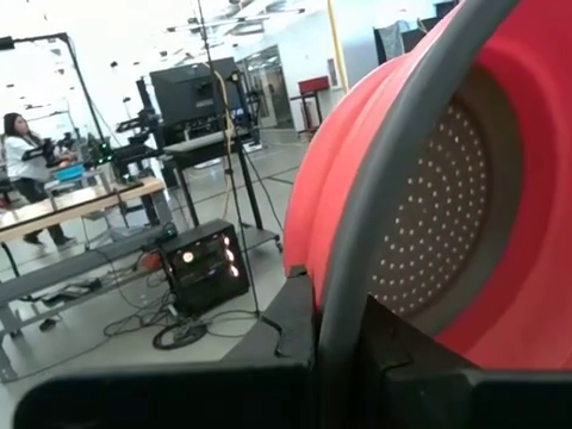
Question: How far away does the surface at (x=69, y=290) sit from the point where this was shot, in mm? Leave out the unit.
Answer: 2581

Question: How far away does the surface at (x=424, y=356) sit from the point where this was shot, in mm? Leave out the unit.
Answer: 61

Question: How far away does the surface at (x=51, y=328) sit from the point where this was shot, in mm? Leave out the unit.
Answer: 2723

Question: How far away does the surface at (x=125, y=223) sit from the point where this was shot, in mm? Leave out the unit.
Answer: 2732

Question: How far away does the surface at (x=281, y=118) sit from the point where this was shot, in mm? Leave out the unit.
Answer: 5196

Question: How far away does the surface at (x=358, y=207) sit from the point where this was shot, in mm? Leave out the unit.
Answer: 72

